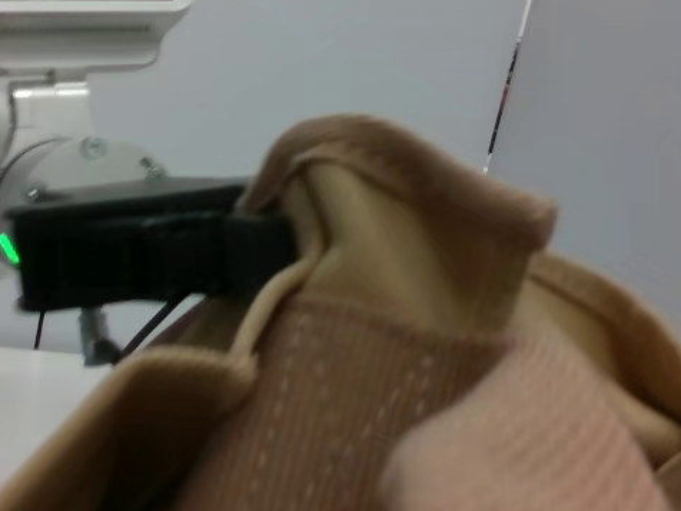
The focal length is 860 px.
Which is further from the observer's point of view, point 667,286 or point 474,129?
point 474,129

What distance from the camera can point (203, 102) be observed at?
0.772m

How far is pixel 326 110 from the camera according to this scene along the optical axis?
802 mm

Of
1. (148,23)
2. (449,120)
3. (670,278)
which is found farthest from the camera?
(449,120)

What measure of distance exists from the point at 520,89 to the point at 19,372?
527 millimetres

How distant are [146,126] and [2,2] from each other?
0.475 m

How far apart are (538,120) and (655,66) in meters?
0.145

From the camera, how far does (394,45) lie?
0.802m

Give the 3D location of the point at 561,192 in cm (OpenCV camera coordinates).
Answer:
(19.2, -5.5, 76.1)

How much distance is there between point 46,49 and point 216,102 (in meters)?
0.460

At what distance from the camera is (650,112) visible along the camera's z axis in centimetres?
67.2

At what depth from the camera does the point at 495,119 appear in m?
0.847

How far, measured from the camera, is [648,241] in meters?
0.659

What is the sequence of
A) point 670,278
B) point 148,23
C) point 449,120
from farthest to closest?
1. point 449,120
2. point 670,278
3. point 148,23

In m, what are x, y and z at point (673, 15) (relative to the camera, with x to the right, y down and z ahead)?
(0.249, -0.181, 0.658)

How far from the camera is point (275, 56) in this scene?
0.776 metres

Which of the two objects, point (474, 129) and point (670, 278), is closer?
point (670, 278)

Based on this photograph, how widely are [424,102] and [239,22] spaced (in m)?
0.192

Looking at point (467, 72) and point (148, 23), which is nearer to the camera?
point (148, 23)

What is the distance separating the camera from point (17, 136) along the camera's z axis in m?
0.322

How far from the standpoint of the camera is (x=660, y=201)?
2.140 feet

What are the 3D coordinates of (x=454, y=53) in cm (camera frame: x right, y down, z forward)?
(10.8, -19.1, 81.9)

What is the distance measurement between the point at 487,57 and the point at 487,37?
0.019m
